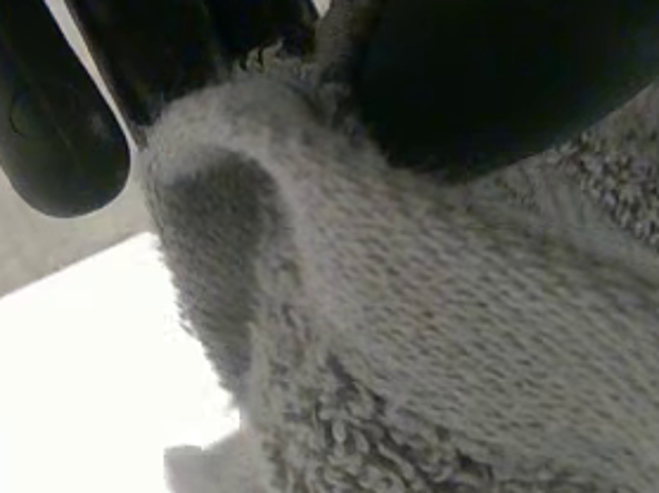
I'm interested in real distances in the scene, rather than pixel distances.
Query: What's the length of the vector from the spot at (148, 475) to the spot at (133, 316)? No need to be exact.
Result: 17 centimeters
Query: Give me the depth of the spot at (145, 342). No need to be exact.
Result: 61 centimeters
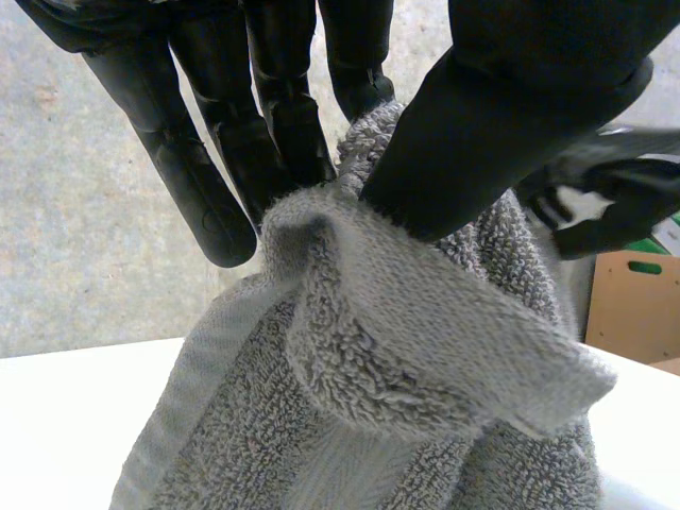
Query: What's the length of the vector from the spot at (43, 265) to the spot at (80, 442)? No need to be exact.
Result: 30 centimeters
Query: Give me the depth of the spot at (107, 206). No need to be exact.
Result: 69 centimeters
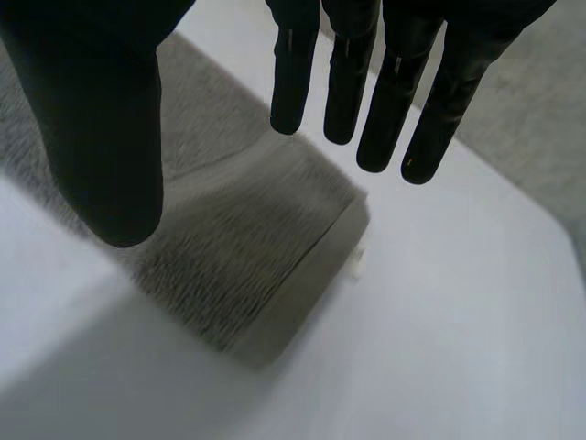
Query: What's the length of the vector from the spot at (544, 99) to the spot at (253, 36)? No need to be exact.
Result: 45 centimeters
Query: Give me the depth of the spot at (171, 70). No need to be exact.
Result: 39 centimeters
